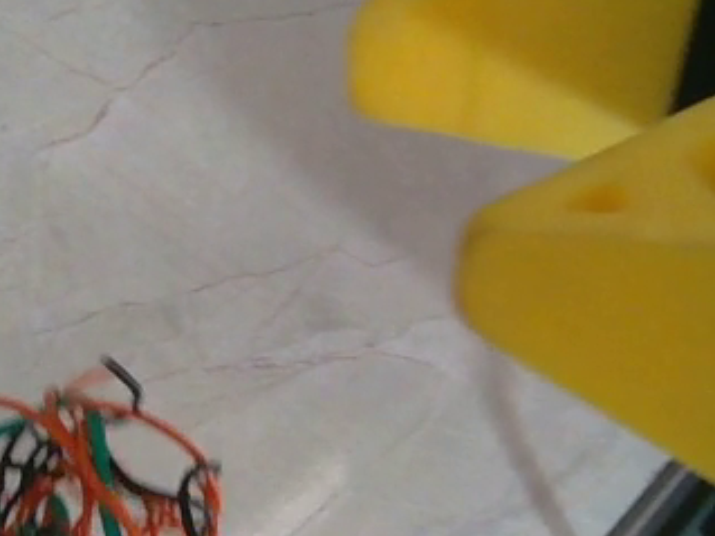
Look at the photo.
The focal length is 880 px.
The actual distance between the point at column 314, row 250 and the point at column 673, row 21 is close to 17.4cm.
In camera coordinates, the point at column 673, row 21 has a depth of 13.9cm.
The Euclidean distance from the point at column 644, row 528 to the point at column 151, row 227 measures 24.0cm.
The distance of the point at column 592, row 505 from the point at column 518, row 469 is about 4.2cm.
